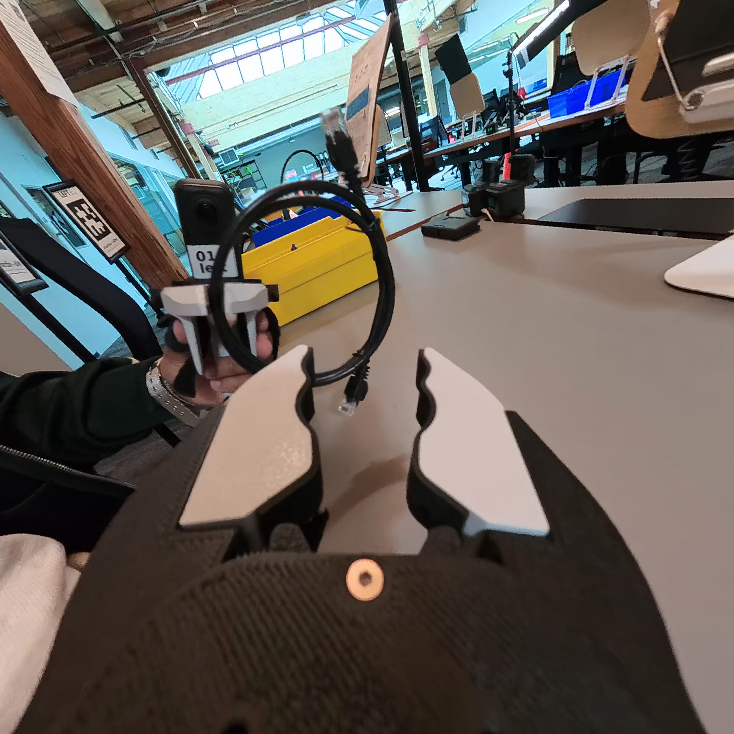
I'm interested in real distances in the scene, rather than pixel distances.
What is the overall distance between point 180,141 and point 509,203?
6.061 m

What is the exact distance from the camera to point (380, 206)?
3.855ft

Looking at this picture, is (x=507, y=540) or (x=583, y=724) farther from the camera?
(x=507, y=540)

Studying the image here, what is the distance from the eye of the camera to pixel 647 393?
0.205m

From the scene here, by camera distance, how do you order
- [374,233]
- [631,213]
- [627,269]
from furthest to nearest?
[631,213] > [627,269] > [374,233]

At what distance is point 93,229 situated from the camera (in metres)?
1.298

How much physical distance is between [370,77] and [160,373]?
1.221 metres

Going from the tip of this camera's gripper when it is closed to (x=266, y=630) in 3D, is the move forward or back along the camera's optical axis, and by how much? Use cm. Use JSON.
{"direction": "back", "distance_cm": 10.1}

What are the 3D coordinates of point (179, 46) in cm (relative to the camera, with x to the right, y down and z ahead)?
(-262.2, -448.2, 430.6)

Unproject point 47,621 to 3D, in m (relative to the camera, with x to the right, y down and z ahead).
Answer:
(-0.216, 0.172, 0.208)

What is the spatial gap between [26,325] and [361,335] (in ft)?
13.482

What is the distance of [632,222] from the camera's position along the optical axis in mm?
409

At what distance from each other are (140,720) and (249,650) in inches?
0.50

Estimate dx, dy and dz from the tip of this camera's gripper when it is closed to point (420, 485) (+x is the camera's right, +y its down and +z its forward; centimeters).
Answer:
(1.3, 3.5, -7.3)

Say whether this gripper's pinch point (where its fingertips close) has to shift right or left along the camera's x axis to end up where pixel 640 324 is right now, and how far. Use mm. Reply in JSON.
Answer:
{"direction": "right", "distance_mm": 229}

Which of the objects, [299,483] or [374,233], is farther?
[374,233]

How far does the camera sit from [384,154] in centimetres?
368.7

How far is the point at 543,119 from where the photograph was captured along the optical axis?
1865 millimetres

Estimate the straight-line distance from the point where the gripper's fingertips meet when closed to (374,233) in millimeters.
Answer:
91

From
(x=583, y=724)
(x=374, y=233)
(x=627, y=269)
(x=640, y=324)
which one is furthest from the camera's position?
(x=627, y=269)

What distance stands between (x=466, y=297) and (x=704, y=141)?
1.704m

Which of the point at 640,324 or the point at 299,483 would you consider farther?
the point at 640,324

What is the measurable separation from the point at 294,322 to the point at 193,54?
6279mm

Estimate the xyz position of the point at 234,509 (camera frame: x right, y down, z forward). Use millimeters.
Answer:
(-28, 30, 65)

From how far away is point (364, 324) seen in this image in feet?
1.404

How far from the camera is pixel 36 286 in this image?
684 mm

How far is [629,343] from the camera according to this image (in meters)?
0.245
